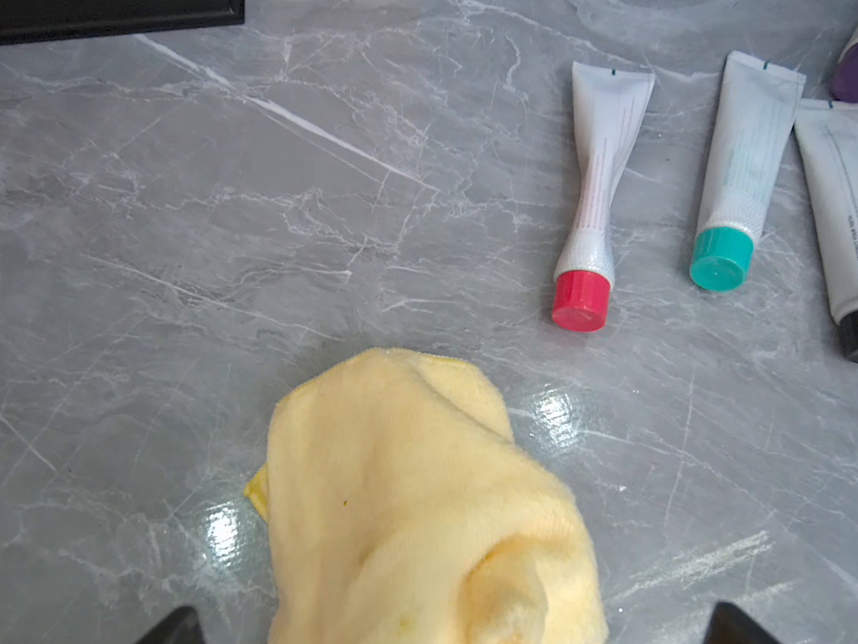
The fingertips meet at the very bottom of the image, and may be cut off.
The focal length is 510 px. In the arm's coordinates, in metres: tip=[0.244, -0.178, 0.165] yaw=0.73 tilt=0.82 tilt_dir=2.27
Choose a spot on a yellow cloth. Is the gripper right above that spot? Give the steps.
Yellow cloth: at (439, 622)
Going straight down, the gripper lands at: (452, 589)
Error right in the picture ≈ -0.005 m
Error up in the picture ≈ -0.010 m
Picture right, in the arm's axes = (cos(yaw), sin(yaw)) = (cos(0.73), sin(0.73)) = (0.745, 0.667)
Picture up, in the arm's axes = (-sin(yaw), cos(yaw)) = (-0.667, 0.745)
Move = error right * picture right + error up * picture up = -0.005 * (0.745, 0.667) + (-0.010) * (-0.667, 0.745) = (0.003, -0.011) m
Target = tip + move = (0.244, -0.178) + (0.003, -0.011) = (0.247, -0.189) m
Length of the move = sqrt(0.003^2 + (-0.011)^2) = 0.011 m
Lined up (within 0.02 m)? 0.011 < 0.02, so yes
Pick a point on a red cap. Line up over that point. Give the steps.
Red cap: at (582, 290)
Going straight down, the gripper lands at: (452, 589)
Error right in the picture ≈ 0.063 m
Error up in the picture ≈ 0.122 m
Picture right, in the arm's axes = (cos(yaw), sin(yaw)) = (cos(0.73), sin(0.73)) = (0.745, 0.667)
Picture up, in the arm's axes = (-sin(yaw), cos(yaw)) = (-0.667, 0.745)
Move = error right * picture right + error up * picture up = 0.063 * (0.745, 0.667) + 0.122 * (-0.667, 0.745) = (-0.034, 0.133) m
Target = tip + move = (0.244, -0.178) + (-0.034, 0.133) = (0.210, -0.045) m
Length of the move = sqrt((-0.034)^2 + 0.133^2) = 0.137 m
Lined up to begin with (within 0.02 m)? 0.137 >= 0.02, so no
